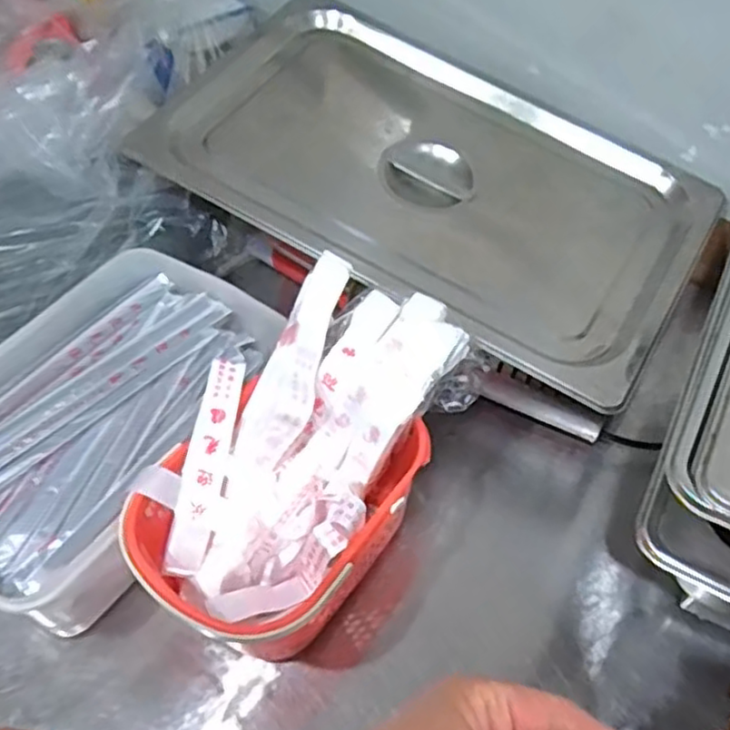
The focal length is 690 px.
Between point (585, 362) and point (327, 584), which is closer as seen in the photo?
point (327, 584)

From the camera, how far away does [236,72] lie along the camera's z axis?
0.754m

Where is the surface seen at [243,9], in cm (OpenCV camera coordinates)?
(-15.1, -44.0, 85.8)

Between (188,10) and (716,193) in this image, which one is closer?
(716,193)

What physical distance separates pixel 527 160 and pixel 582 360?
23.1 cm

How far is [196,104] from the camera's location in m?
0.721

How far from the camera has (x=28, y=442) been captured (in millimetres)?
568

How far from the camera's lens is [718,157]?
2.332ft

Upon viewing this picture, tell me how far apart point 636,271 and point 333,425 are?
1.106ft

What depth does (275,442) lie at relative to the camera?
0.526 m

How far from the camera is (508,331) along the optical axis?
0.614 meters

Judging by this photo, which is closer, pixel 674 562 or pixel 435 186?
pixel 674 562

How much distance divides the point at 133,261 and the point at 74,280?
0.060 meters

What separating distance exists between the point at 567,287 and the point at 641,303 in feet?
0.221

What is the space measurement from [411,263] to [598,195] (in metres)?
0.219

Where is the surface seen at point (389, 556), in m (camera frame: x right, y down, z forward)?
(0.022, 0.168, 0.599)

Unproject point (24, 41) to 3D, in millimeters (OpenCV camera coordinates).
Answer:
(-383, -363, 772)

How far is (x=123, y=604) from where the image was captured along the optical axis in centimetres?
55.5

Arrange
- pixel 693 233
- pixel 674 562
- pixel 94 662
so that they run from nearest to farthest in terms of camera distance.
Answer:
pixel 674 562 < pixel 94 662 < pixel 693 233

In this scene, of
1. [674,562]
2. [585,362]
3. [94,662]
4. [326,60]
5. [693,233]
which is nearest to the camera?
[674,562]

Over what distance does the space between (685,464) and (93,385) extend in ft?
1.559

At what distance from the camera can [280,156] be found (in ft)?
2.324

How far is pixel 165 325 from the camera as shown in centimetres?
65.7
